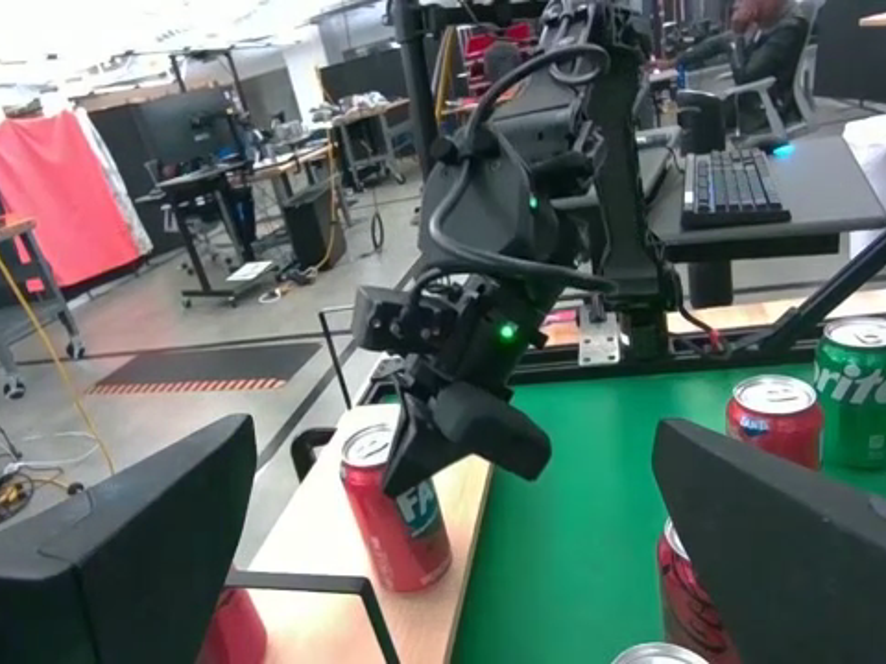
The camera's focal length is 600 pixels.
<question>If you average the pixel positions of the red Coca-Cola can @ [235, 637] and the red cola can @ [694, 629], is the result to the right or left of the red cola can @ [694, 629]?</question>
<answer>left</answer>
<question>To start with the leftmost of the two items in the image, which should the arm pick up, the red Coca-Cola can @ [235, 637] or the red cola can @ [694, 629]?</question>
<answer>the red Coca-Cola can</answer>
